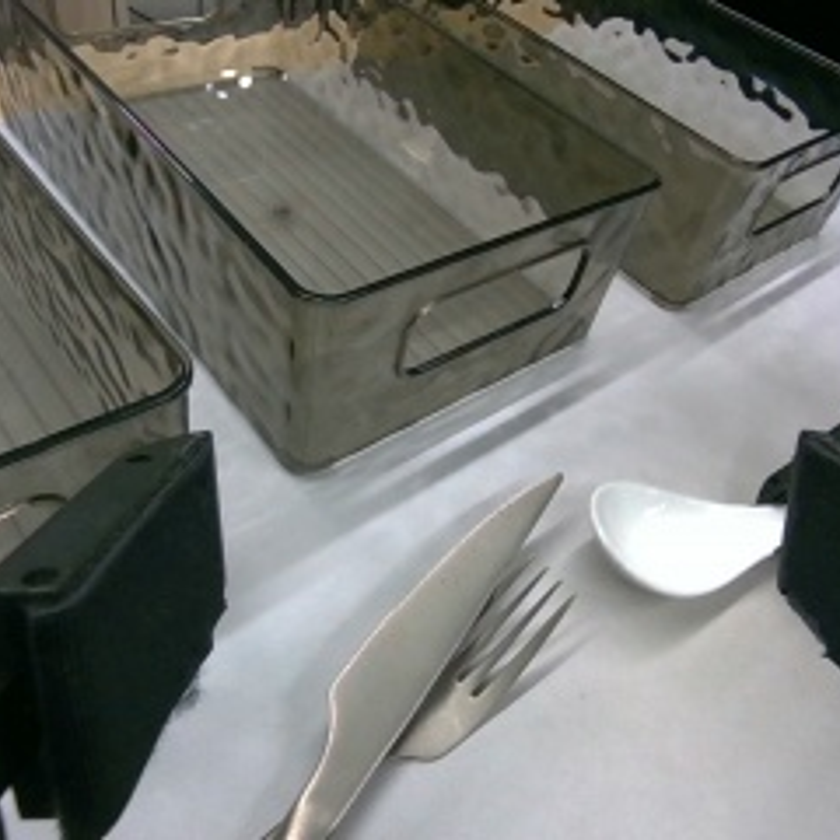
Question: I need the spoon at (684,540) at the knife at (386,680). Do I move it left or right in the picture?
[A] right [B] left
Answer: [B]

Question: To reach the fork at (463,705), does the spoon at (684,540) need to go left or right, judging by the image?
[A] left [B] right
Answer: [A]

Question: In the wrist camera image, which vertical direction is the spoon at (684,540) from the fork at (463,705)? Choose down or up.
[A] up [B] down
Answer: [A]

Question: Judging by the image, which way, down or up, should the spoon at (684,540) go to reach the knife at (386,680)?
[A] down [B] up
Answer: [A]

